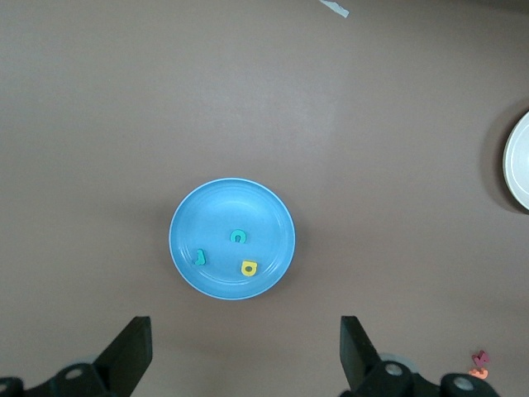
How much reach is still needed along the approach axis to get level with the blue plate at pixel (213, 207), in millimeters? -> It's 358 millimeters.
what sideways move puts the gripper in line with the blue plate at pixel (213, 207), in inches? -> Looks like 3.0 inches left.
